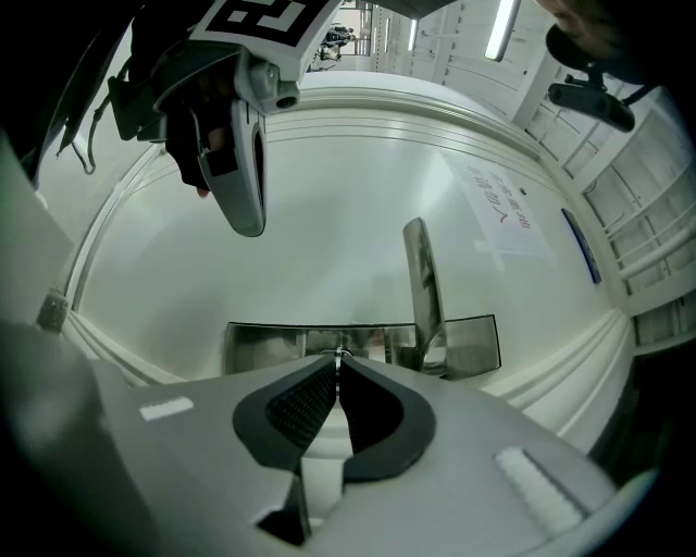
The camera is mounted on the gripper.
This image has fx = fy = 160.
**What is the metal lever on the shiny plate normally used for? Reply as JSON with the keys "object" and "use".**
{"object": "door handle", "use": "opening and closing a door"}

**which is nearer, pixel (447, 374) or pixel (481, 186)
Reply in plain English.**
Pixel (447, 374) is closest.

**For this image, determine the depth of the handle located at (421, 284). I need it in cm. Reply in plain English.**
Roughly 12.5 centimeters from the viewpoint.

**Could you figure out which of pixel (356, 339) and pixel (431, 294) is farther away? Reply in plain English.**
Looks like pixel (356, 339).

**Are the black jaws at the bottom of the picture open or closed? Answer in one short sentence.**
The jaws look closed, with their tips together.

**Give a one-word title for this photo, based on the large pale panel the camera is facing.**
Door

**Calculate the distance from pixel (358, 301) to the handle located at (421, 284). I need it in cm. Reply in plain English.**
Straight line: 7.9 centimeters.

